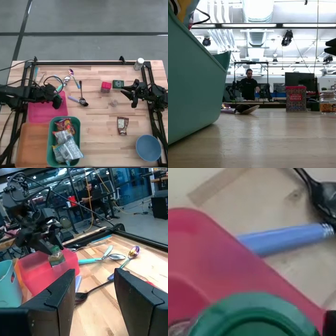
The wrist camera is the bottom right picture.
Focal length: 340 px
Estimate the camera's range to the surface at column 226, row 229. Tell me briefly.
The surface at column 226, row 229 has a depth from the camera of 8.9 in.
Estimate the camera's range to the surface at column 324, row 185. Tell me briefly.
The surface at column 324, row 185 has a depth from the camera of 10.2 in.
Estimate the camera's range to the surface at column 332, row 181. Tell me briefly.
The surface at column 332, row 181 has a depth from the camera of 10.4 in.
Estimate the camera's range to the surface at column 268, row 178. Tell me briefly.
The surface at column 268, row 178 has a depth from the camera of 9.9 in.
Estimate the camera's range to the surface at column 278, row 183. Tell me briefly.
The surface at column 278, row 183 has a depth from the camera of 10.0 in.
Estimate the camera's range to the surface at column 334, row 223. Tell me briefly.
The surface at column 334, row 223 has a depth from the camera of 9.7 in.
